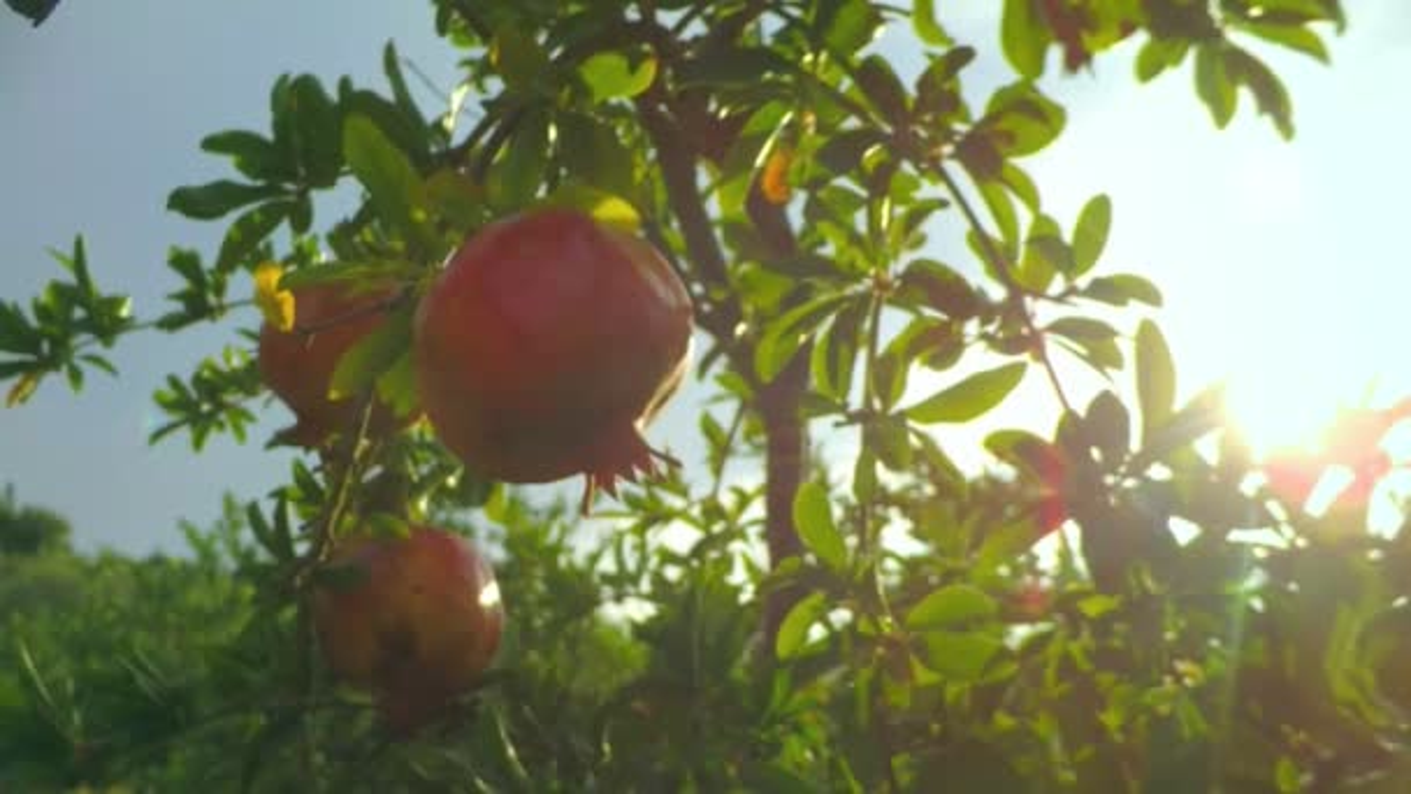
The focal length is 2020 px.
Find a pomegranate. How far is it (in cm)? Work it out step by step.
Pixel: (551, 349)
Edges: (479, 472), (623, 233)
Span in the image = sqrt((623 - 479)**2 + (472 - 233)**2) = 279 px
Actual span ~ 8.3 cm
Distance = focal length * actual span / span in the image = 2020 * 8.3 / 279 = 60.1 cm
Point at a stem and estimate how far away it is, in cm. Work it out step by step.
Pixel: (862, 428)
Edges: (873, 291), (889, 623)
Span in the image = sqrt((889 - 873)**2 + (623 - 291)**2) = 332 px
Actual span ~ 12.5 cm
Distance = focal length * actual span / span in the image = 2020 * 12.5 / 332 = 76.1 cm
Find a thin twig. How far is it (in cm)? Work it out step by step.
Pixel: (1006, 282)
Edges: (938, 163), (1073, 412)
Span in the image = sqrt((1073 - 938)**2 + (412 - 163)**2) = 283 px
Actual span ~ 9.5 cm
Distance = focal length * actual span / span in the image = 2020 * 9.5 / 283 = 67.8 cm
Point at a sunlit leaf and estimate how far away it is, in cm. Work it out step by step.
Pixel: (968, 395)
Edges: (913, 421), (1026, 367)
Span in the image = sqrt((1026 - 913)**2 + (421 - 367)**2) = 125 px
Actual span ~ 4.6 cm
Distance = focal length * actual span / span in the image = 2020 * 4.6 / 125 = 74.3 cm
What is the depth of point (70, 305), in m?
0.969
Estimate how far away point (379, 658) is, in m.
0.776
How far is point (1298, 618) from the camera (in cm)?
58.8
